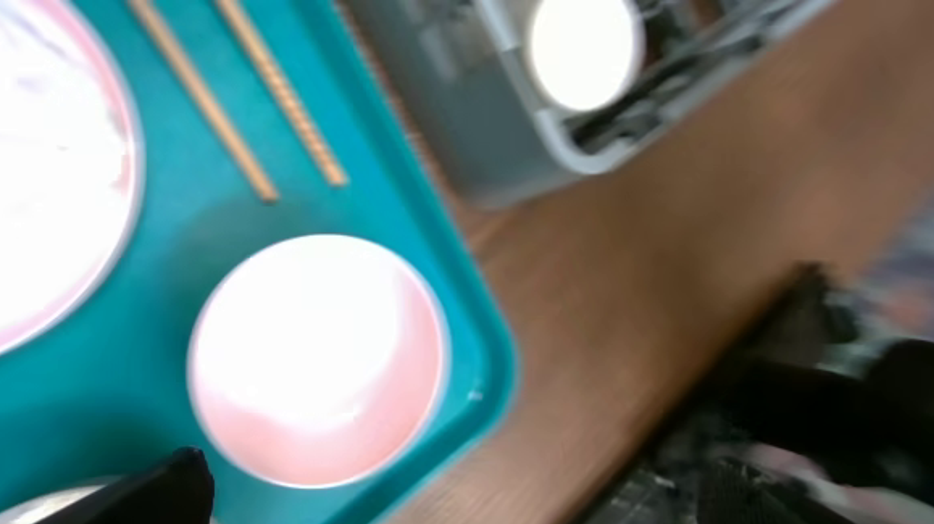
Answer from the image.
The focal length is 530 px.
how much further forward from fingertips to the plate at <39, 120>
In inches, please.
Roughly 6.7 in.
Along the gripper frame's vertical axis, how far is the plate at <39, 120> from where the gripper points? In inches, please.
Shift 1.5 in up.
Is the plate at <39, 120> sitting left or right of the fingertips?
I'm going with left.
